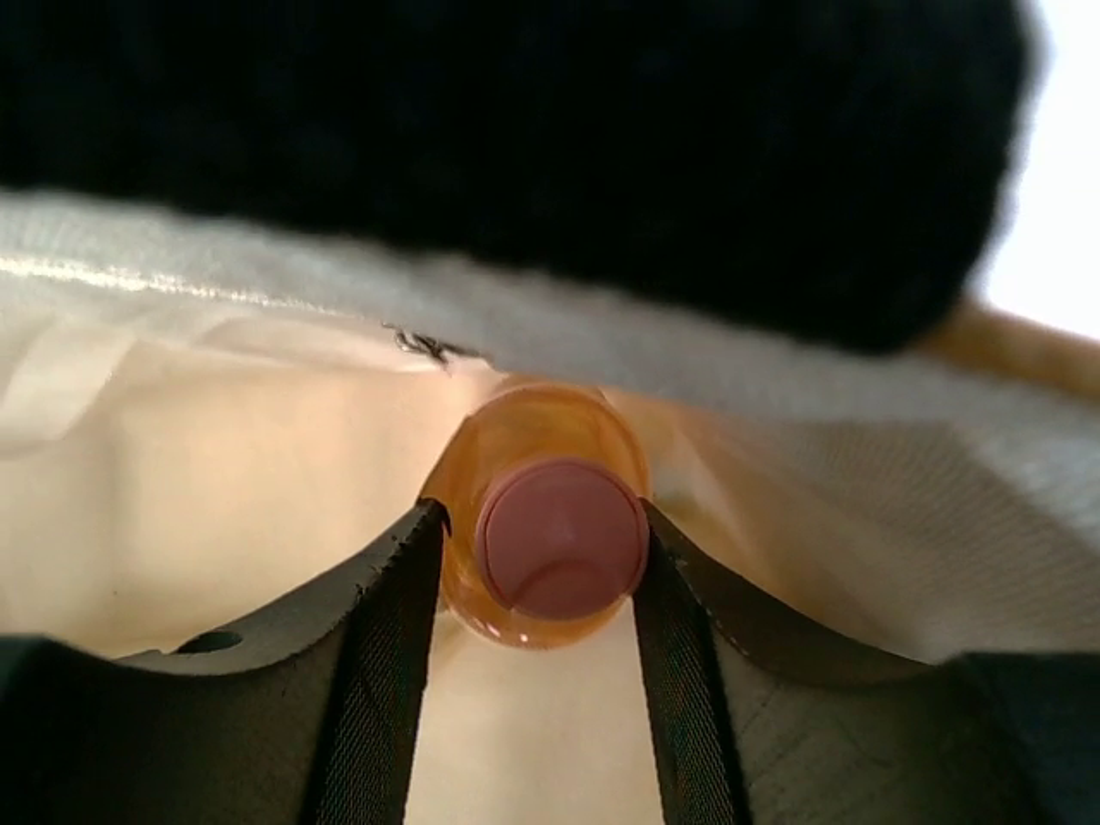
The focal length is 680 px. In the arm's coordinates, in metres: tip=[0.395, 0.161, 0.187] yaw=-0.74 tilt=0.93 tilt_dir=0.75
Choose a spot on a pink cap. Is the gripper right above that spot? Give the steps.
Pink cap: pixel (547, 537)
Where the gripper would land: (533, 509)
Error right in the picture ≈ 0.000 m
Error up in the picture ≈ -0.001 m
Picture right, in the arm's axes = (cos(yaw), sin(yaw)) = (cos(-0.74), sin(-0.74)) = (0.738, -0.674)
Picture up, in the arm's axes = (-sin(yaw), cos(yaw)) = (0.674, 0.738)
Move = error right × picture right + error up × picture up = 0.000 × (0.738, -0.674) + (-0.001) × (0.674, 0.738) = (-0.001, -0.001) m
Target = tip + move = (0.395, 0.161) + (-0.001, -0.001) = (0.394, 0.160) m
Length of the move = √((-0.001)² + (-0.001)²) = 0.001 m
Lined up (within 0.02 m)? 0.001 < 0.02, so yes
